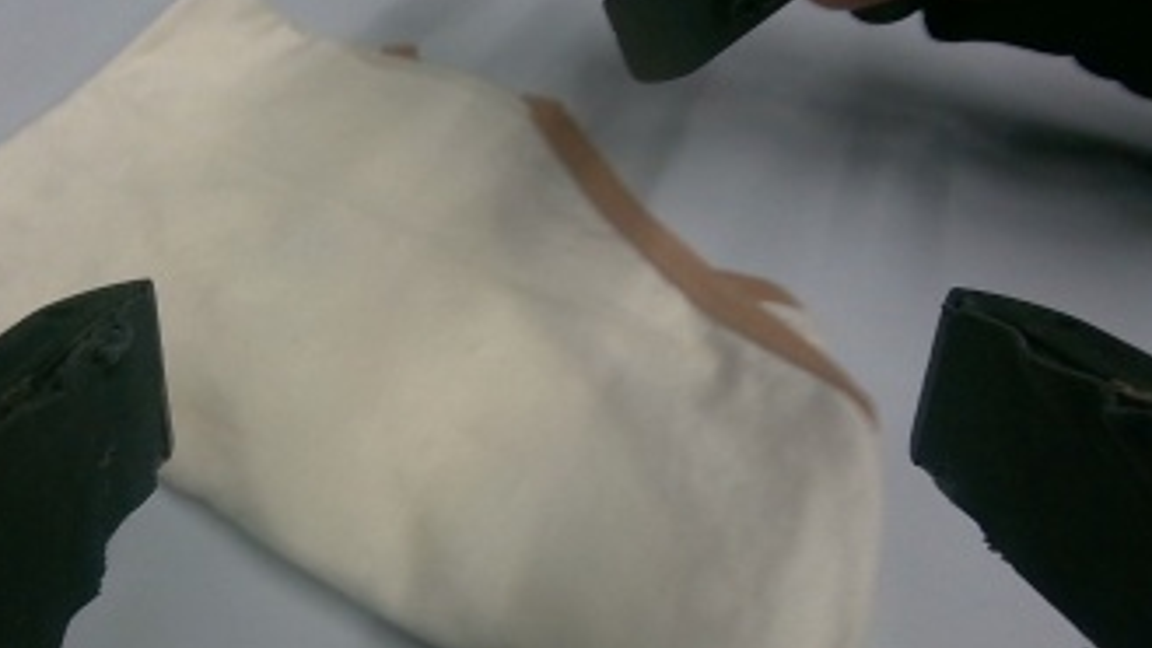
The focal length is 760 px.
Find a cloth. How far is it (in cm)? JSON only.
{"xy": [523, 418], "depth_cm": 16.6}
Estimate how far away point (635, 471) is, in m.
0.16
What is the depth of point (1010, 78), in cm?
30.7
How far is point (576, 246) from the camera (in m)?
0.20
